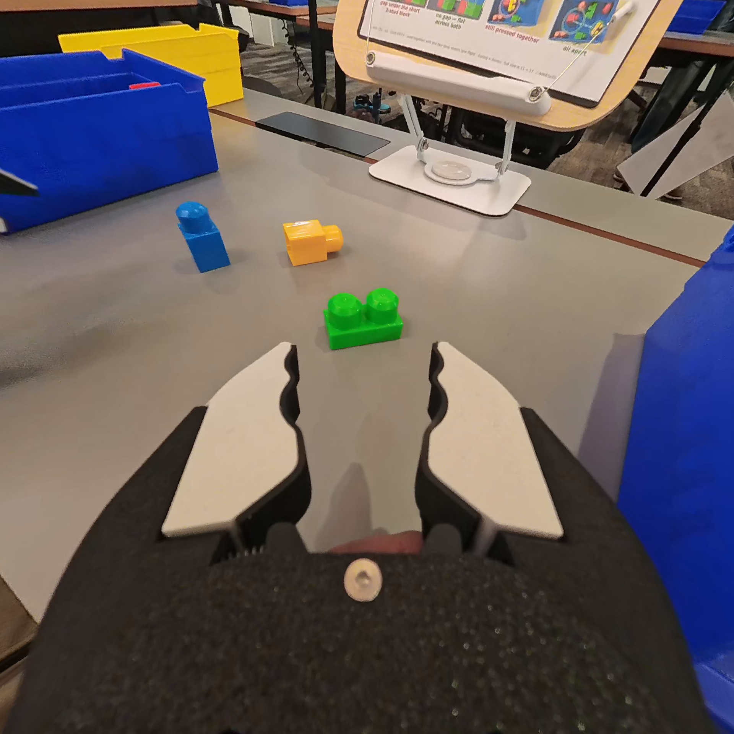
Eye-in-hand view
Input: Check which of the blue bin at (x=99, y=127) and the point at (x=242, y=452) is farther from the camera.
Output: blue bin at (x=99, y=127)
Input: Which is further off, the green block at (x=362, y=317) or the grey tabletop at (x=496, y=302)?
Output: grey tabletop
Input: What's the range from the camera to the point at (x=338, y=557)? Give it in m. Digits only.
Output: 0.052
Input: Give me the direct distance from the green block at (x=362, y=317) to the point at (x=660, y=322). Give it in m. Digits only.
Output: 0.263
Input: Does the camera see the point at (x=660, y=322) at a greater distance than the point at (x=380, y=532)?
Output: Yep
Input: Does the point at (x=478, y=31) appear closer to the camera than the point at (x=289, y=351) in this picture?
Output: Nope
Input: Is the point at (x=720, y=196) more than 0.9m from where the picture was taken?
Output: Yep
